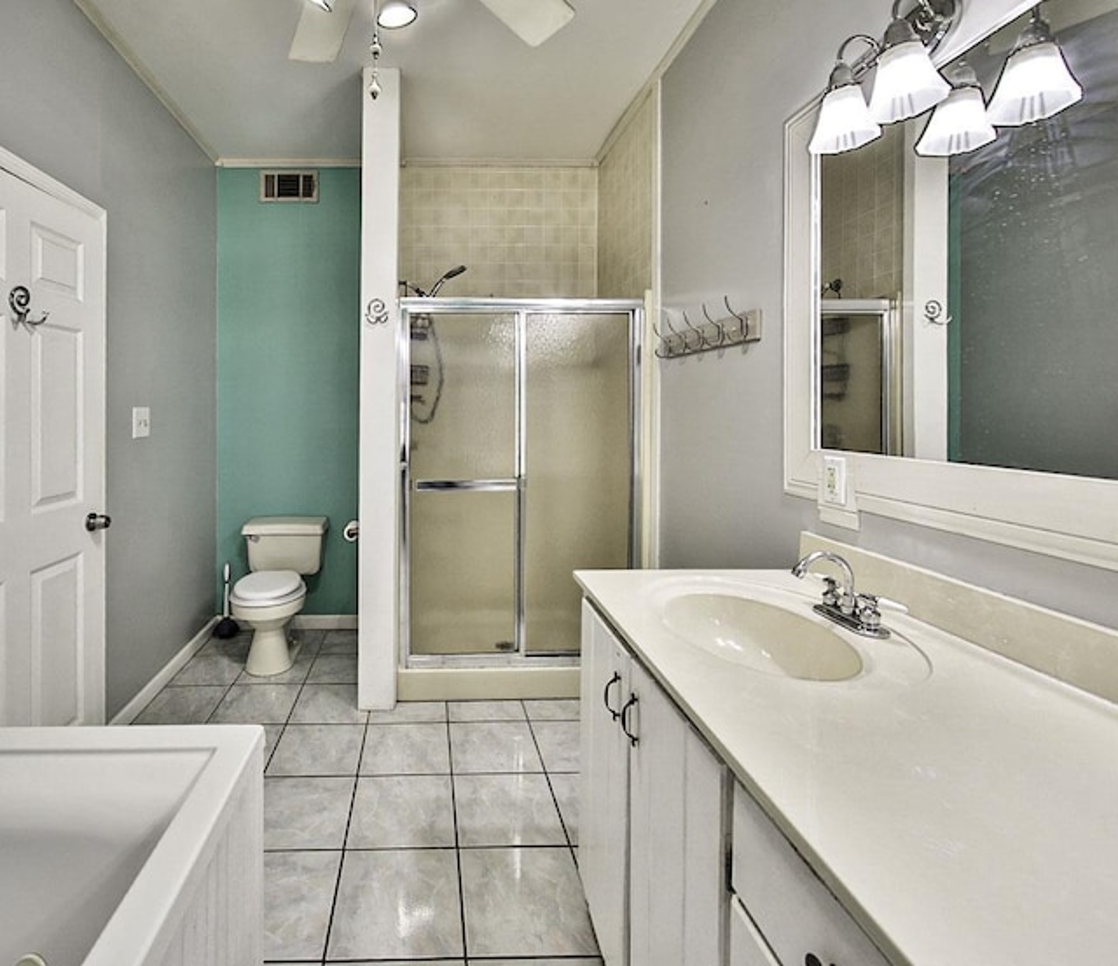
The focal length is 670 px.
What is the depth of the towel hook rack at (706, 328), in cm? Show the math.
Opposite edges: (655, 336), (762, 316)
Actual size ≈ 37.6 cm
Apparent size = √((762 - 655)² + (336 - 316)²) = 109 px
Distance = focal length × actual size / apparent size = 670 × 37.6 / 109 = 231.1 cm
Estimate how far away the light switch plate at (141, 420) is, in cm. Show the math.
Opposite edges: (141, 406), (141, 439)
Actual size ≈ 14.1 cm
Apparent size = 439 - 406 = 33 px
Distance = focal length × actual size / apparent size = 670 × 14.1 / 33 = 286.3 cm
